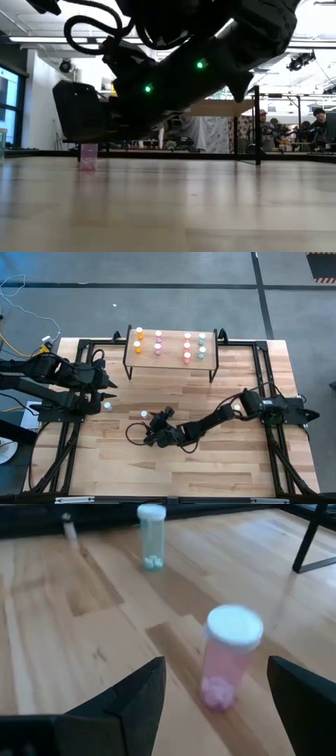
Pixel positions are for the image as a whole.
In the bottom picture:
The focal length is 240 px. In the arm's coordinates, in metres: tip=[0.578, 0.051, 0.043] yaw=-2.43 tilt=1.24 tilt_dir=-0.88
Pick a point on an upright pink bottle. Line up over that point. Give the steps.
Upright pink bottle: at (226, 665)
Going straight down, the gripper lands at: (220, 664)
Error right in the picture ≈ 0.004 m
Error up in the picture ≈ 0.005 m
Picture right, in the arm's axes = (cos(yaw), sin(yaw)) = (cos(-2.43), sin(-2.43)) = (-0.757, -0.653)
Picture up, in the arm's axes = (-sin(yaw), cos(yaw)) = (0.653, -0.757)
Move = error right * picture right + error up * picture up = 0.004 * (-0.757, -0.653) + 0.005 * (0.653, -0.757) = (0.000, -0.006) m
Target = tip + move = (0.578, 0.051) + (0.000, -0.006) = (0.578, 0.045) m
Length of the move = sqrt(0.000^2 + (-0.006)^2) = 0.006 m
Lined up before moving (within 0.02 m)? 0.006 < 0.02, so yes
